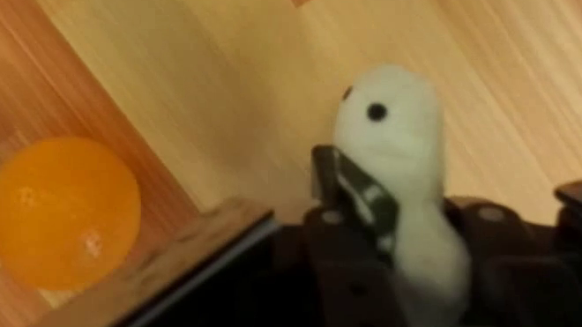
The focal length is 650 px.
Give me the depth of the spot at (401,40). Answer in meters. 0.202m
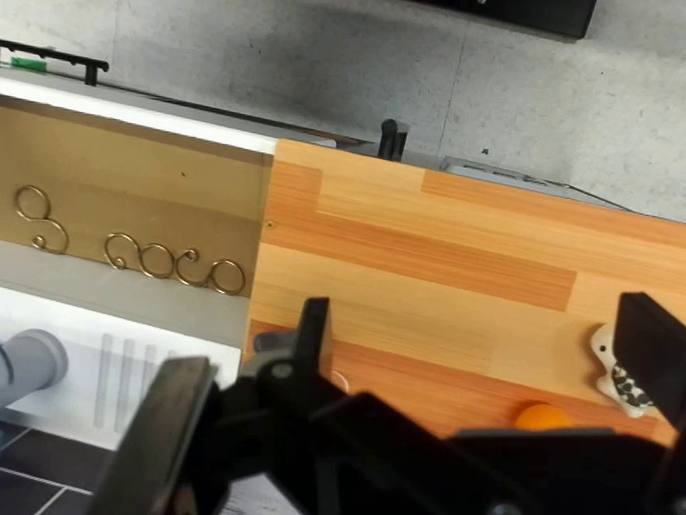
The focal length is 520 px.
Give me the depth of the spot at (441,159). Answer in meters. 0.952m
